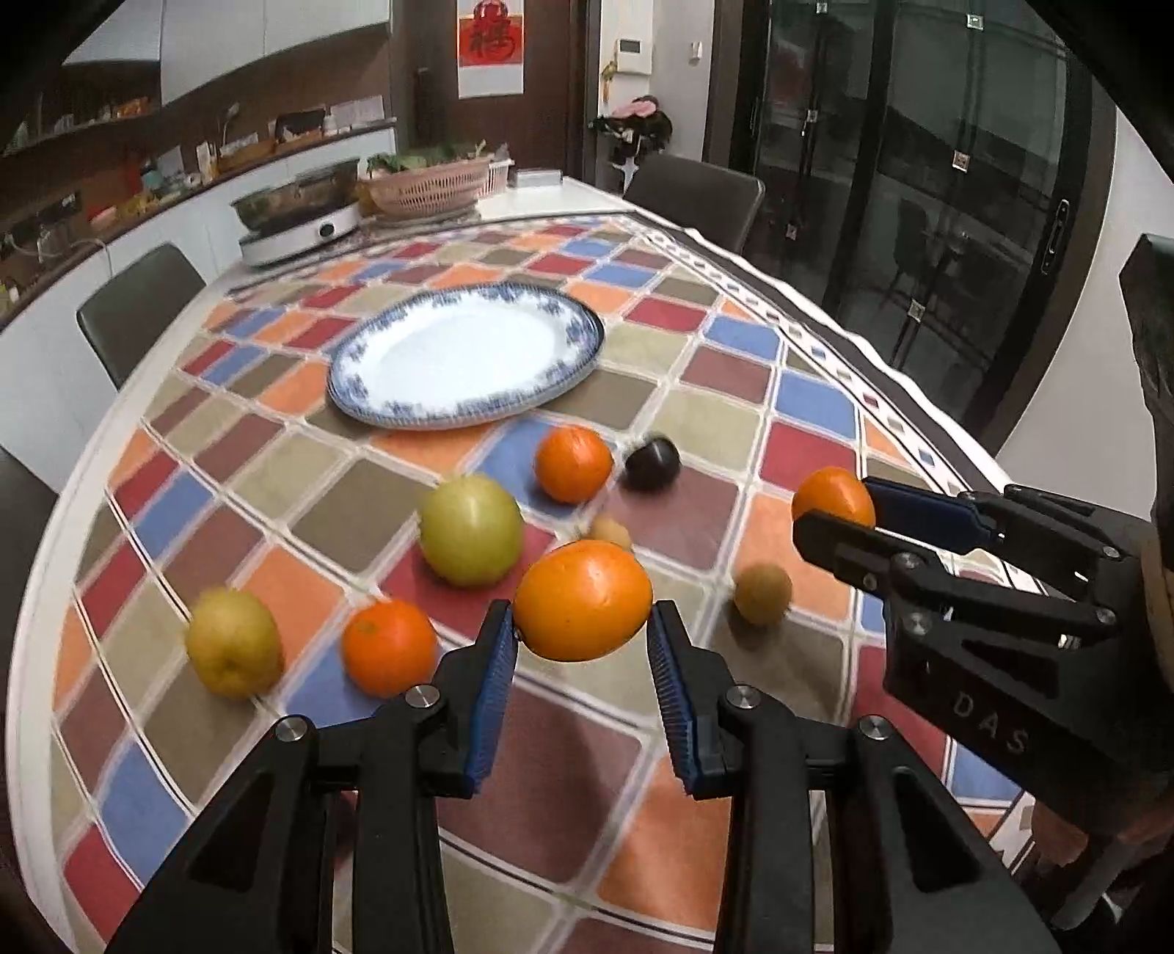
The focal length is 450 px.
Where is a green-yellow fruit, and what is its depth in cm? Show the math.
Location: (470, 525)
Opposite edges: (470, 475), (472, 586)
Apparent size = √((472 − 470)² + (586 − 475)²) = 111 px
True size ≈ 4.8 cm
Depth = focal length × true size / apparent size = 450 × 4.8 / 111 = 19.5 cm
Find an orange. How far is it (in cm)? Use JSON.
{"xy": [585, 597], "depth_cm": 10.6}
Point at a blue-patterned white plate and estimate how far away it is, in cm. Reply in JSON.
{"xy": [467, 356], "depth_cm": 32.7}
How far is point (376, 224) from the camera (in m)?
0.68
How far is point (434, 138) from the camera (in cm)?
159.0
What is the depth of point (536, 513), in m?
0.23
